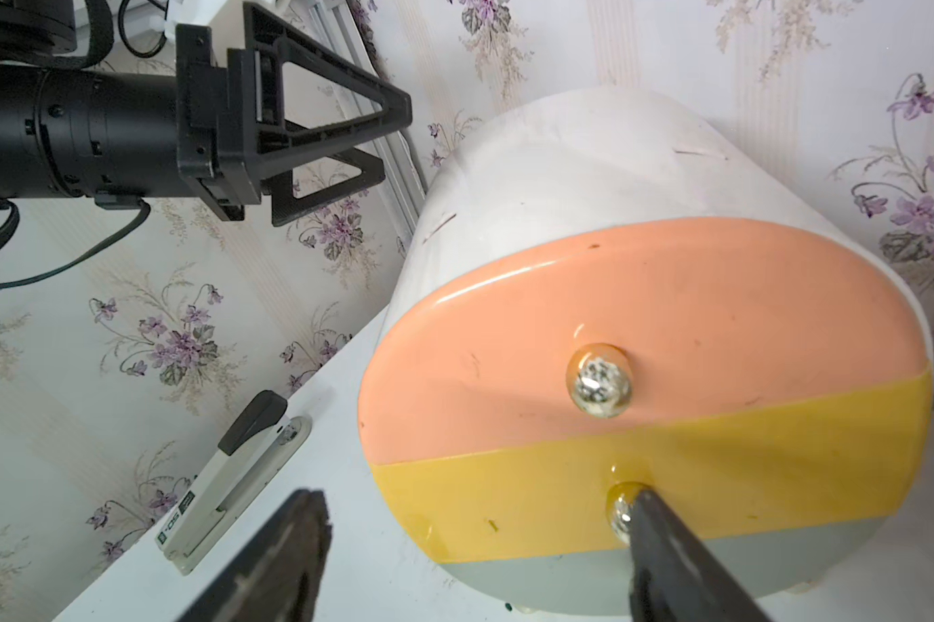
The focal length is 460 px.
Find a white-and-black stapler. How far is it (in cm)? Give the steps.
Position in the image: (231, 484)
Opposite edges: (208, 463), (252, 501)
Size in pixels = √((252 − 208)² + (501 − 463)²) = 58 px
True size ≈ 5.5 cm
Distance = focal length × true size ÷ size in pixels = 460 × 5.5 ÷ 58 = 43.6 cm
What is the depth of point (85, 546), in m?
0.461
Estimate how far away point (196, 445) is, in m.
0.523
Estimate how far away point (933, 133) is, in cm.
28.7
